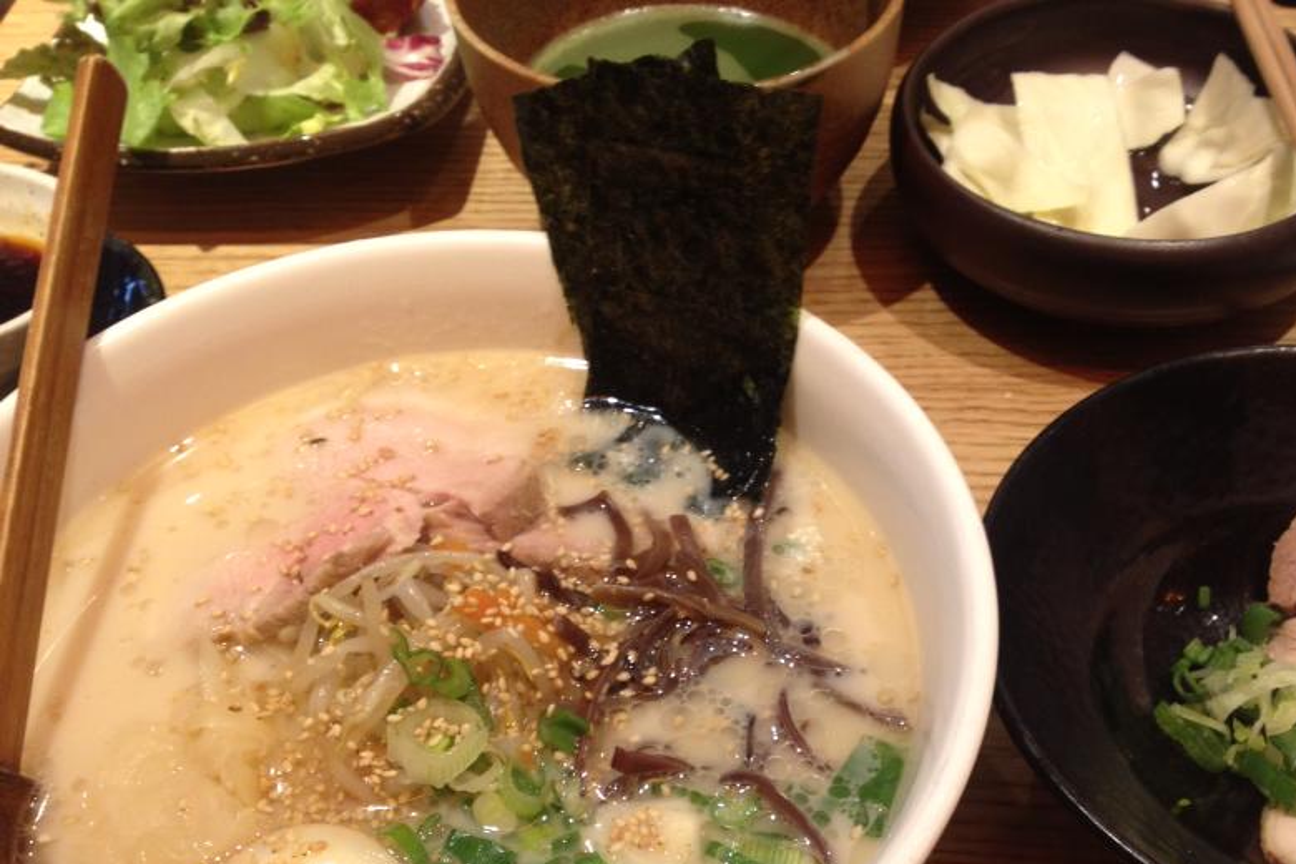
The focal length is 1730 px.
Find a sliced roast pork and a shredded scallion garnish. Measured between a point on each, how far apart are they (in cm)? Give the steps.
Sliced roast pork: at (373, 510), depth ≈ 38.6 cm
Shredded scallion garnish: at (1265, 715), depth ≈ 38.1 cm
Gap across the image ≈ 20.3 cm
Depth gap = 38.6 - 38.1 = 0.5 cm
Total distance = √(gap across the image² + depth gap²) = √(20.3² + 0.5²) = 20.3 cm
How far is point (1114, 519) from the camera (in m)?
0.414
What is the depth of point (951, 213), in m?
0.456
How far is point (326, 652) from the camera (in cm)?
35.2
